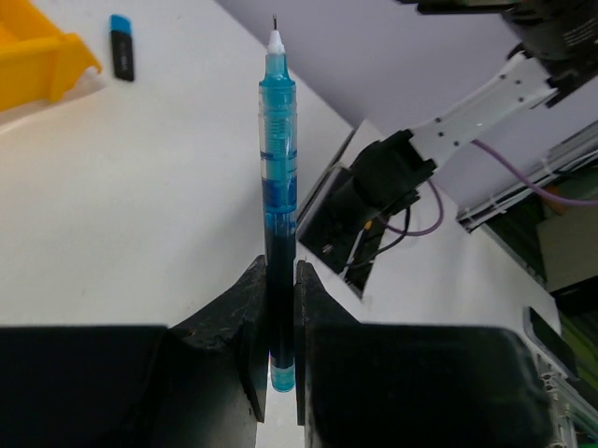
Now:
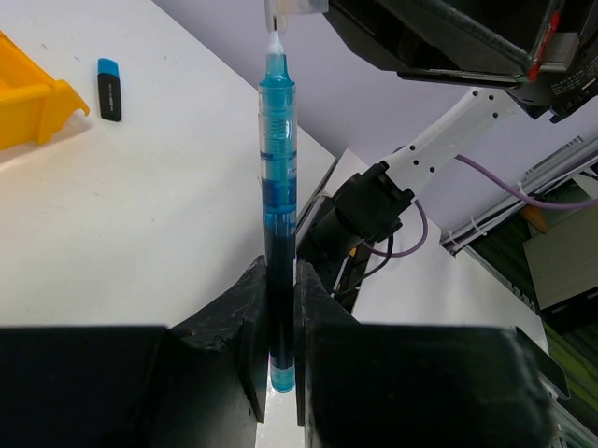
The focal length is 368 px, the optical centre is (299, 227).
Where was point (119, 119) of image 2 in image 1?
[132, 80]
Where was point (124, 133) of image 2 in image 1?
[137, 94]
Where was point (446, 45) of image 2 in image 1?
moved
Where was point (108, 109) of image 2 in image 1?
[121, 68]
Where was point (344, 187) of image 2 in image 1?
[363, 154]
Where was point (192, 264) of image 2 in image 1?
[205, 231]
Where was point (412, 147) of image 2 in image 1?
[438, 120]
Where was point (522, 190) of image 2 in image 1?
[547, 167]
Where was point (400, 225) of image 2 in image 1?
[417, 198]
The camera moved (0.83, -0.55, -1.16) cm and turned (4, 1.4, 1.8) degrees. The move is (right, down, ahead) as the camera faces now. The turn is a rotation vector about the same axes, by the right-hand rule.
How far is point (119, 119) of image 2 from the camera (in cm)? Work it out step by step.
In image 1: (132, 80)
Lens distortion: small
With the camera's turn undone = (132, 80) rotated by (-4, -1.4, -1.8) degrees = (121, 113)
Disparity in y = 113 − 119 = -6 px, too small to triangulate
Depth by eye ≈ 46.3 cm
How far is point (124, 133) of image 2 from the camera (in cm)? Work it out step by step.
In image 1: (137, 94)
Lens distortion: small
With the camera's turn undone = (137, 94) rotated by (-4, -1.4, -1.8) degrees = (126, 126)
Disparity in y = 126 − 133 = -7 px, too small to triangulate
Depth by eye ≈ 46.1 cm
